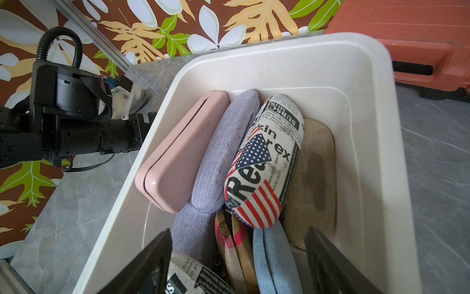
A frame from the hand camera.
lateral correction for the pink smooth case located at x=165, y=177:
left by 6.8 cm
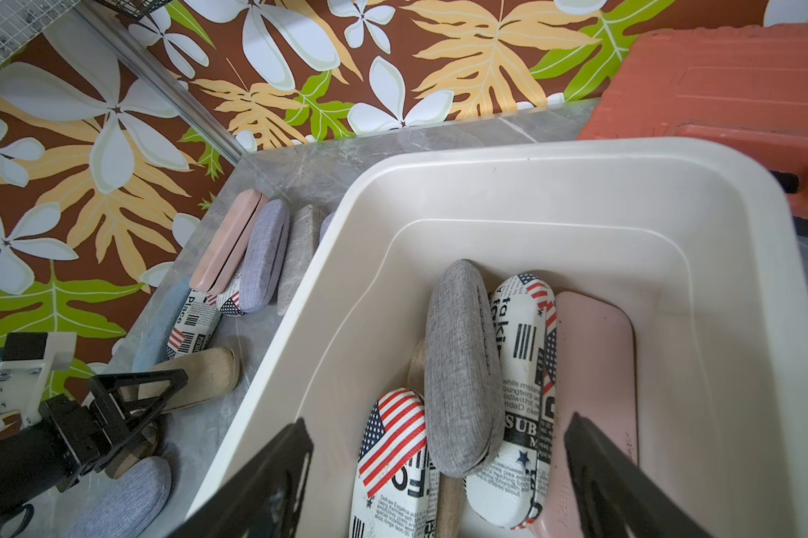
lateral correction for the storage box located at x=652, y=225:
right by 13.0 cm
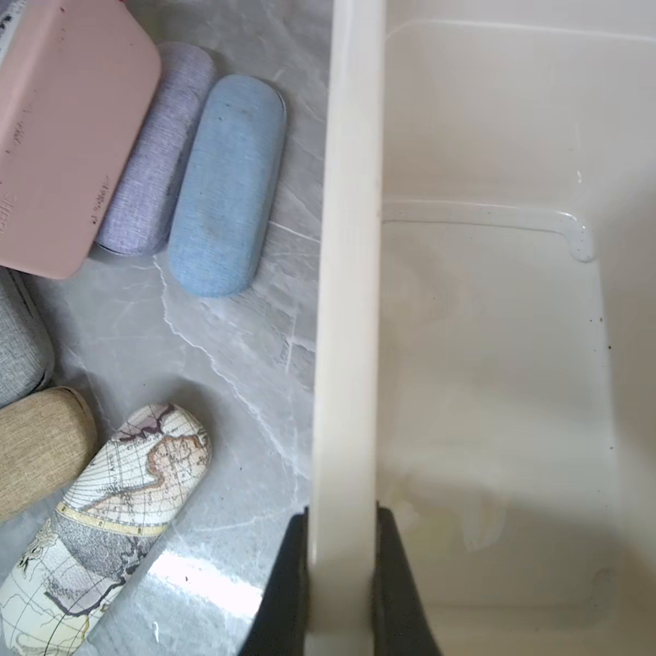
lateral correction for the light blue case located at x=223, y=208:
left by 7.1 cm
